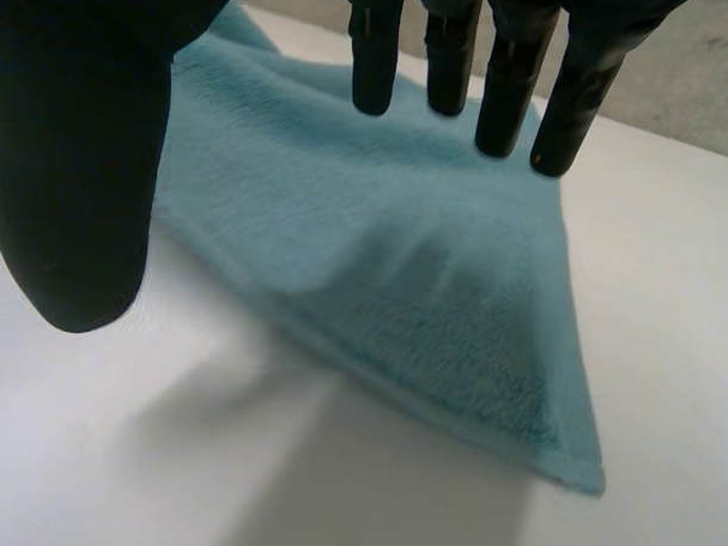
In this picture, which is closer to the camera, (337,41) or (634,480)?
(634,480)

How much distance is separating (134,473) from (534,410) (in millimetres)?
218

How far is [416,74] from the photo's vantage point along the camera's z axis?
59.0cm

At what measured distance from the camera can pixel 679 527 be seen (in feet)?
0.815

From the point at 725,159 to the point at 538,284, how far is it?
14.80 inches

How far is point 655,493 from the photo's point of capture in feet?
0.838

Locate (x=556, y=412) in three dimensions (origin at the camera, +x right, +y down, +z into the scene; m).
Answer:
(0.114, 0.083, 0.281)

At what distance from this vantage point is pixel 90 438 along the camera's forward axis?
0.224m

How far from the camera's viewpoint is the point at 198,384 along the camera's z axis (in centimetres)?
25.4

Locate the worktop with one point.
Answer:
[650, 285]

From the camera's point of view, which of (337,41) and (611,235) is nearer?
(611,235)

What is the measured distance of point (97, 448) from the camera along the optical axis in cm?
22.1

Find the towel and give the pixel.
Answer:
[376,260]

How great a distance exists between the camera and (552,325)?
12.85 inches

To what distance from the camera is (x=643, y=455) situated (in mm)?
269

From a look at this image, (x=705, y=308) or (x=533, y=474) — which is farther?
(x=705, y=308)

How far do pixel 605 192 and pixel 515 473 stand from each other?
30.3 centimetres

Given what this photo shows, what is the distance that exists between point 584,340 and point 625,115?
401 millimetres

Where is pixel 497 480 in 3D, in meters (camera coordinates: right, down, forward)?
(0.070, 0.109, 0.247)
